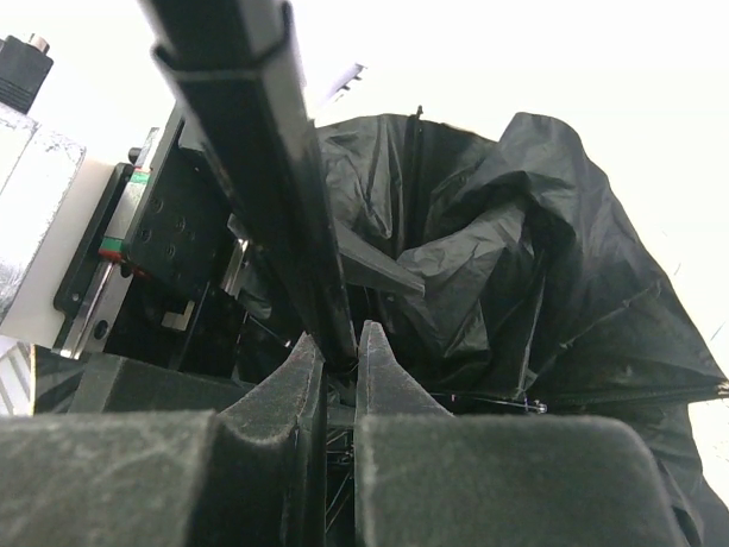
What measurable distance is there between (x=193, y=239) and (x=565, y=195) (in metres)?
0.206

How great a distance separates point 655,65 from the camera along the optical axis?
1.588ft

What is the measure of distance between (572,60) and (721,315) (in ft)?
1.082

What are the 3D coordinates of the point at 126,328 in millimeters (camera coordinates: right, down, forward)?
(-78, 18, 152)

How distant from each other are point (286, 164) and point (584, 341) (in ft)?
0.988

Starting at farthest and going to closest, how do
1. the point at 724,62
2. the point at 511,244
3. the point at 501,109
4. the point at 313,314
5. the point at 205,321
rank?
the point at 501,109 → the point at 724,62 → the point at 511,244 → the point at 205,321 → the point at 313,314

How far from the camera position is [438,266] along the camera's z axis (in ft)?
0.863

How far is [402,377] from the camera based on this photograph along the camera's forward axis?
98 mm

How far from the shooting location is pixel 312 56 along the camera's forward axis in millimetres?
811

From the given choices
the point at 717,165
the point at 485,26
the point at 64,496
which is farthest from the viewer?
the point at 485,26

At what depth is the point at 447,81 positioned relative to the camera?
0.738m

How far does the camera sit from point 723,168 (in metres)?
0.506

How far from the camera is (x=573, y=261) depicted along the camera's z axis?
27.6 centimetres

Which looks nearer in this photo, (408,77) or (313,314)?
(313,314)

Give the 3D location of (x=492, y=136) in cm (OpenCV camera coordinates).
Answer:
(17.9, -19.1, 64.7)

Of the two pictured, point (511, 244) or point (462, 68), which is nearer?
point (511, 244)

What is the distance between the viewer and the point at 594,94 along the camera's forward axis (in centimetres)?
56.1

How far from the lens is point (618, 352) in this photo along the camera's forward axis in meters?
0.299

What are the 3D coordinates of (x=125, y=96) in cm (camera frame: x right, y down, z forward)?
(-32.6, -24.1, 63.2)

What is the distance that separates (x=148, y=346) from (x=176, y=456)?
14.2cm

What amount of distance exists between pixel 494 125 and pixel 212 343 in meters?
0.579

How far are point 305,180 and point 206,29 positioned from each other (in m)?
0.020

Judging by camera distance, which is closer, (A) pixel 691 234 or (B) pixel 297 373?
(B) pixel 297 373
